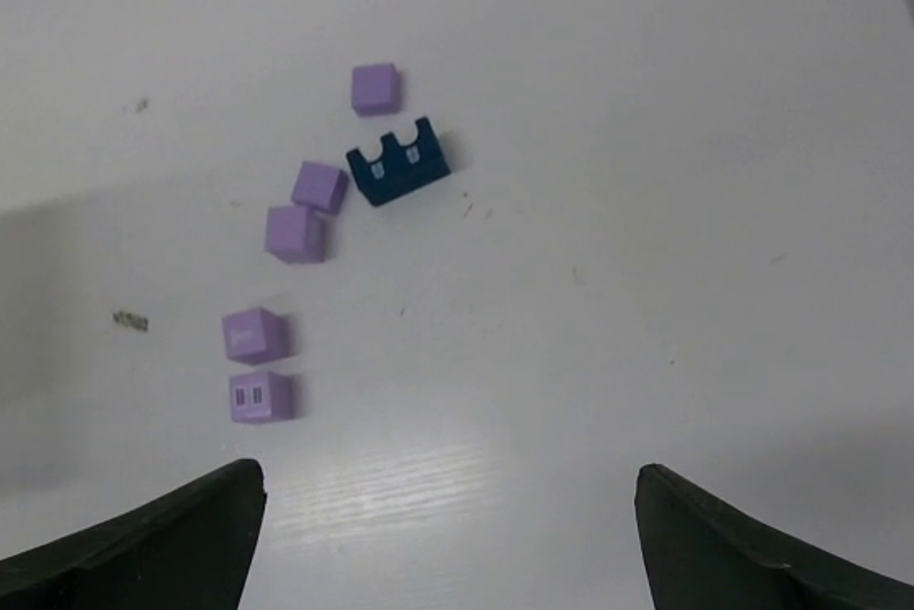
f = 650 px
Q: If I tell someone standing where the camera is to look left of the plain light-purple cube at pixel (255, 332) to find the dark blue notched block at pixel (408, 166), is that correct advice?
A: no
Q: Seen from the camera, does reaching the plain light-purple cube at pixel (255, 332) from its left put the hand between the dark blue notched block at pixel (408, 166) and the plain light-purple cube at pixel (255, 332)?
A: no
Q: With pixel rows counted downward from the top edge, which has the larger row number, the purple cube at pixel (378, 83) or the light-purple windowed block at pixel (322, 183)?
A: the light-purple windowed block
